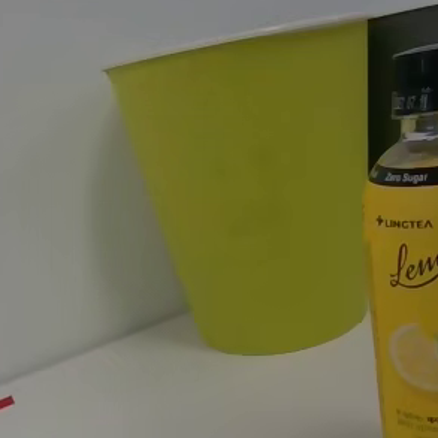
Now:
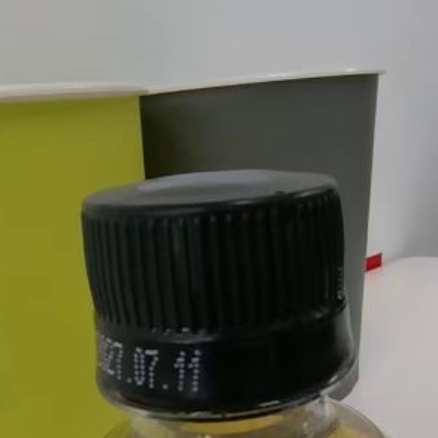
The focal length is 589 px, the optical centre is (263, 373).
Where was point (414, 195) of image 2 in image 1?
out of view
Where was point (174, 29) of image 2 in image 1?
out of view
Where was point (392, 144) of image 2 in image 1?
out of view
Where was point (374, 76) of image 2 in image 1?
out of view
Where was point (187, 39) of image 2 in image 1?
out of view
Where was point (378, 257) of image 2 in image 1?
out of view
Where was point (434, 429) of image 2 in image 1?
out of view
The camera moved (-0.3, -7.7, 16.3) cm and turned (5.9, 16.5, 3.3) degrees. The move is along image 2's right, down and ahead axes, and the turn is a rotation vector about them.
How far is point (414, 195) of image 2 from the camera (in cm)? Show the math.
In image 1: out of view, so can't triangulate
Depth by eye ~ 78.1 cm
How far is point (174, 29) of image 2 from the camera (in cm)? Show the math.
In image 1: out of view, so can't triangulate
Depth by eye ~ 46.7 cm
